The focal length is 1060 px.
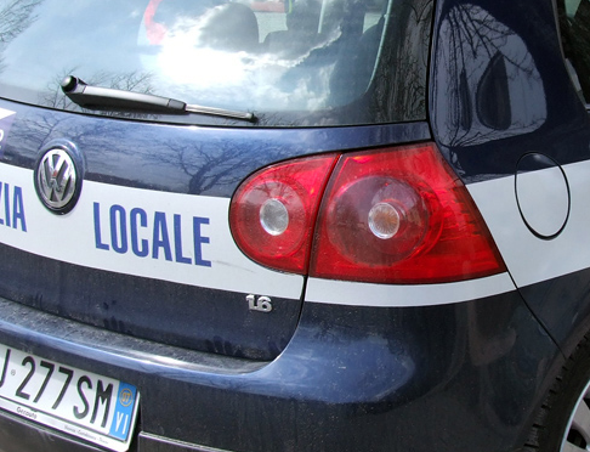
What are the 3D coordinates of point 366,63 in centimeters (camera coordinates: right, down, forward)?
(14, -32, 209)

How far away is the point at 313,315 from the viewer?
2.04 meters

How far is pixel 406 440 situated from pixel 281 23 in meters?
0.88

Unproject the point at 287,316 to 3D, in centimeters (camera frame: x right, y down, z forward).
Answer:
(-1, 17, 206)

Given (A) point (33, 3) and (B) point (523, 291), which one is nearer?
(B) point (523, 291)

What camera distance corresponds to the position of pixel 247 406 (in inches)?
81.4

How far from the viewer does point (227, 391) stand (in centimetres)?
208

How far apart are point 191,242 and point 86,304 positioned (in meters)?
0.32

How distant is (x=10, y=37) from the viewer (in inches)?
105

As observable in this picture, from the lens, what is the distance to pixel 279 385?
6.69 feet

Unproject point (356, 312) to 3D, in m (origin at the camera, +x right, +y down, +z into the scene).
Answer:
(0.12, 0.16, 2.01)

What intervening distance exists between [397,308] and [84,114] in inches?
32.9

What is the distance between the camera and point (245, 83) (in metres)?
2.17

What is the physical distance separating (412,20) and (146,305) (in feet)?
2.62

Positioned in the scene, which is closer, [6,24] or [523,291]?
[523,291]

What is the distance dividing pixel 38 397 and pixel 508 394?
101 centimetres

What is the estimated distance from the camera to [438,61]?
209 cm

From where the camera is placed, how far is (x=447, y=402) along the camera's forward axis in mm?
2026

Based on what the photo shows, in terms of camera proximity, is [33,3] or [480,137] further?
[33,3]

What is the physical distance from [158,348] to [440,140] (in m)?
0.71

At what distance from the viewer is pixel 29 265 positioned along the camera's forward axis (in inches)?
94.9
